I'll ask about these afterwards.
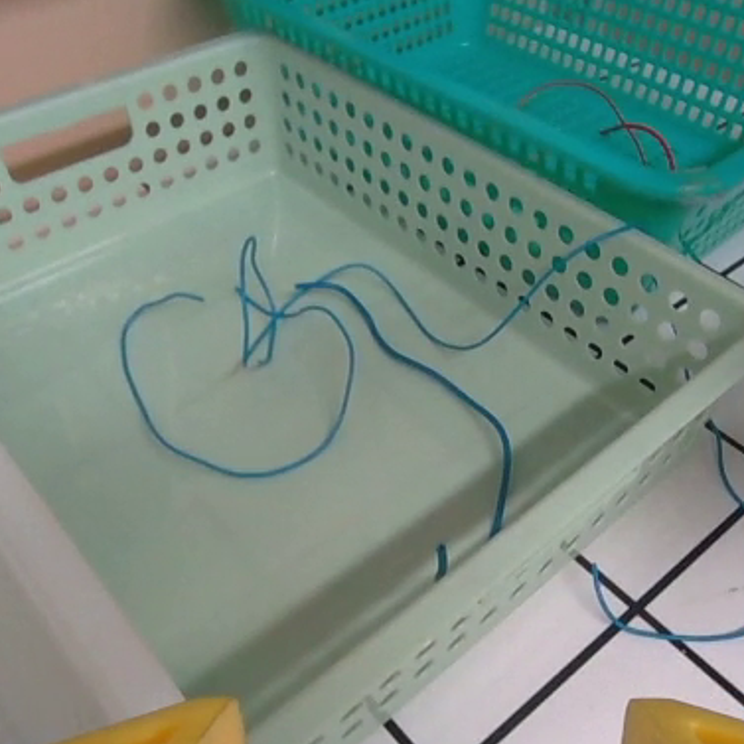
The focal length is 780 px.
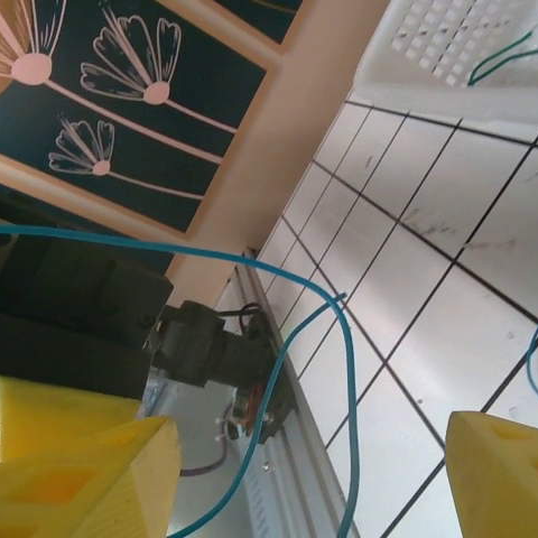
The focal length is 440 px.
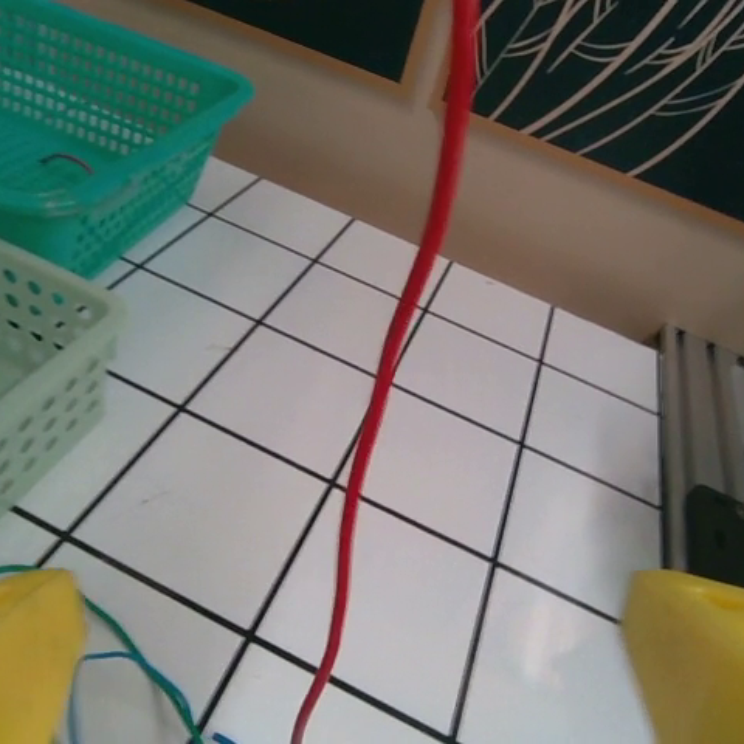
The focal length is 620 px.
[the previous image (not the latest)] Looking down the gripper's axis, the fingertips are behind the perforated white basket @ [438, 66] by 34.9 centimetres.
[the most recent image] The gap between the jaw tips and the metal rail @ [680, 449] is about 43.3 centimetres.
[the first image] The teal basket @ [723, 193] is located 27.2 centimetres from the end effector's fingertips.
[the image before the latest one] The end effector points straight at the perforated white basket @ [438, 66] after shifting 11.3 centimetres right and 6.3 centimetres up.
